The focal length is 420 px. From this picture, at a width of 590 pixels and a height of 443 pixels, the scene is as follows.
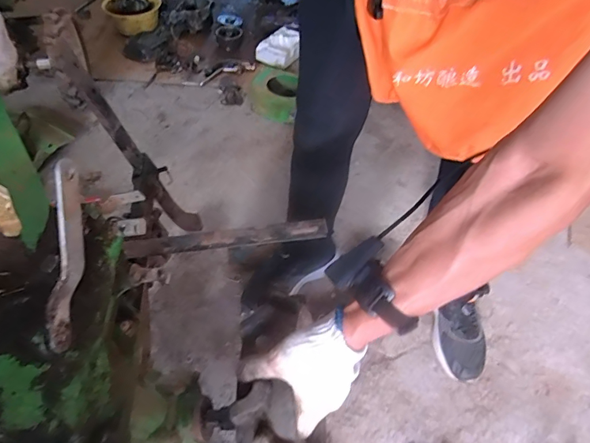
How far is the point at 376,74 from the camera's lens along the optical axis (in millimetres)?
659

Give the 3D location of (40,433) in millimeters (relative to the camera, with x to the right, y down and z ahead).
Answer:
(-202, 168, 315)

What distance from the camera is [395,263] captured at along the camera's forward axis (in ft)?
1.436

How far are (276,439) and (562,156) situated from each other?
380mm

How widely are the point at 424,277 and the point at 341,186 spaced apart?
47.0 cm

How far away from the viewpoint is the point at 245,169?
52.29 inches

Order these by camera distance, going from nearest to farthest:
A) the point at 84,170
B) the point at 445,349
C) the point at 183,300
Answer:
the point at 445,349 < the point at 183,300 < the point at 84,170

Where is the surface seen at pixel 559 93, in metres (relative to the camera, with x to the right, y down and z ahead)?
(0.192, -0.094, 0.321)

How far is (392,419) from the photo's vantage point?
0.850 m

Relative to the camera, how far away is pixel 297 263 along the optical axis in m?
1.000

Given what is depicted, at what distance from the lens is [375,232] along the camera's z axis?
3.874 feet

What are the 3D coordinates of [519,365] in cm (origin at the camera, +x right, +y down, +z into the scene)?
(47.8, 30.8, 93.6)

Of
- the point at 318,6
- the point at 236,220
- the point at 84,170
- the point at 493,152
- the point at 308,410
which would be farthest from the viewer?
the point at 318,6

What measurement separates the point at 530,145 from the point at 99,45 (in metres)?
2.039

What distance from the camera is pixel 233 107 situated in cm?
154.4

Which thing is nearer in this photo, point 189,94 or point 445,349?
point 445,349

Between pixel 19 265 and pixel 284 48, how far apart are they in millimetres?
1625

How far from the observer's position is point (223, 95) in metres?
1.613

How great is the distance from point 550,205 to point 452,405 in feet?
2.167

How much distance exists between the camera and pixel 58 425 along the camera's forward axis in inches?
13.00

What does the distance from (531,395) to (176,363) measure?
2.445 feet

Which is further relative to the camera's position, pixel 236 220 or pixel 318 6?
pixel 318 6

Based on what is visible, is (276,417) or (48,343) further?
(276,417)
